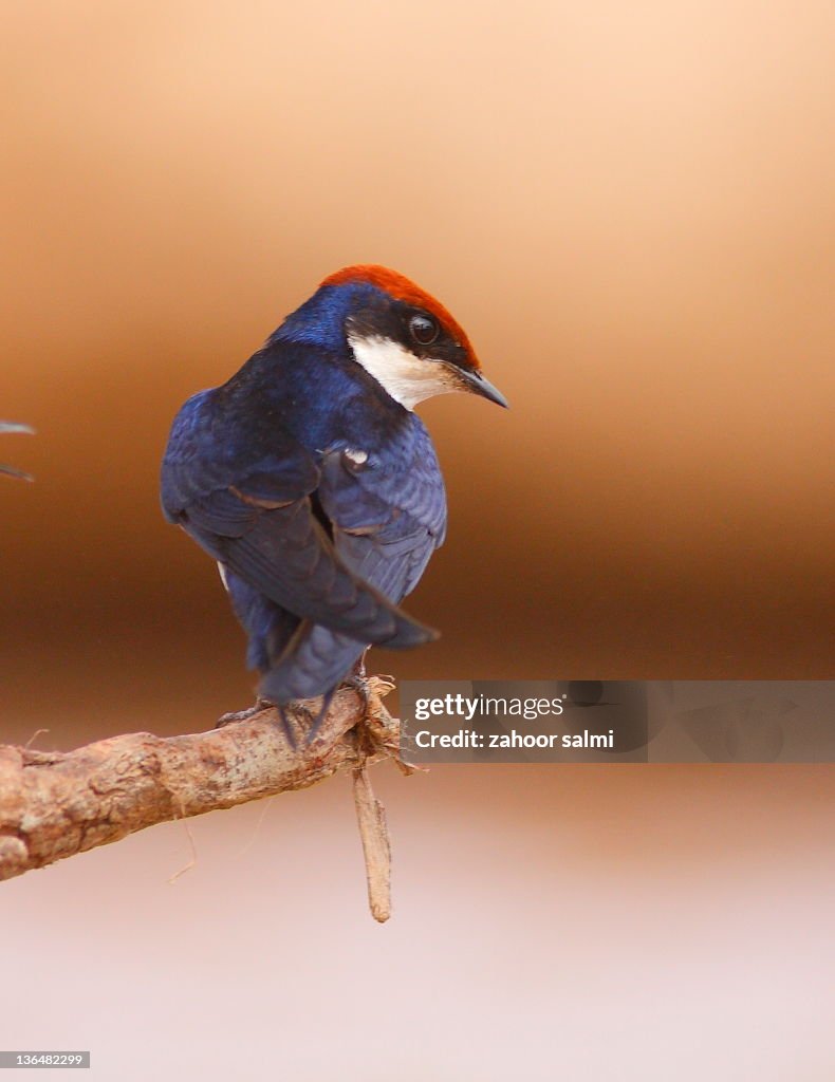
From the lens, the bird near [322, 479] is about 0.324 metres away.
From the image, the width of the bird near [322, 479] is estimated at 0.052 metres.
